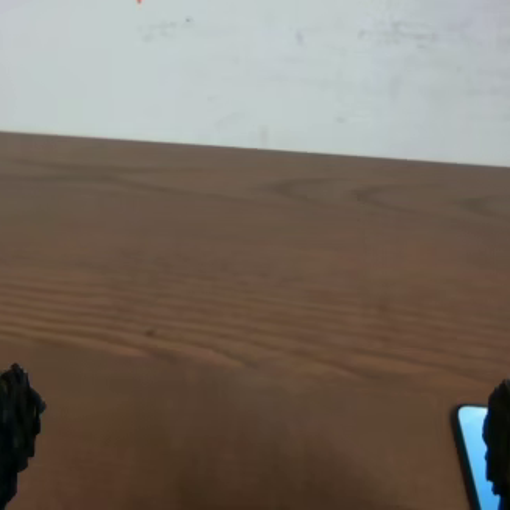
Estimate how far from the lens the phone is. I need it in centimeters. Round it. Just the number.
29

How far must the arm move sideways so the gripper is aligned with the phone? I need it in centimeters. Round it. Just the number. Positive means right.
+12

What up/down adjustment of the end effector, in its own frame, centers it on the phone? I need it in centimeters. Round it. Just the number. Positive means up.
-15

